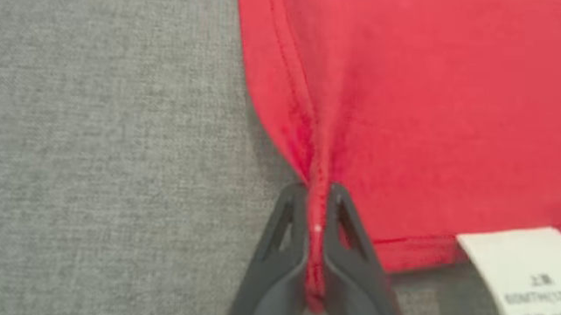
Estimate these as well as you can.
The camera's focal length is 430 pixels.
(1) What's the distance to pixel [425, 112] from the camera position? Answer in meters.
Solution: About 0.145 m.
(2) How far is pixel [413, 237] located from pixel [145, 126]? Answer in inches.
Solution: About 3.3 in.
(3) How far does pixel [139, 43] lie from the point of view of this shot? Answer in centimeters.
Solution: About 15.0 cm.
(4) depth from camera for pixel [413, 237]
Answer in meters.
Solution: About 0.115 m.
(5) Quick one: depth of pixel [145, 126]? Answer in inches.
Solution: About 5.1 in.
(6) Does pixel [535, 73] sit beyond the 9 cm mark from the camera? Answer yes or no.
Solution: Yes.
